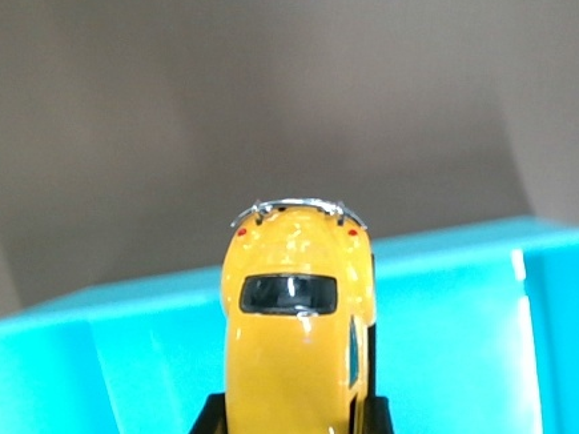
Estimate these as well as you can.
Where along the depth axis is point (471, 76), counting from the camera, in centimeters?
It's roughly 29.0 cm from the lens.
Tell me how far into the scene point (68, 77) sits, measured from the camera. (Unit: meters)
0.338 m from the camera.
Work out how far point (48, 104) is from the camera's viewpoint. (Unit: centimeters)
Around 34.3 cm.
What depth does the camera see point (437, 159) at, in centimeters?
Estimated at 30.1 cm.
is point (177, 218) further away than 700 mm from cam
No
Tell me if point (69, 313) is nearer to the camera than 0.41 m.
Yes
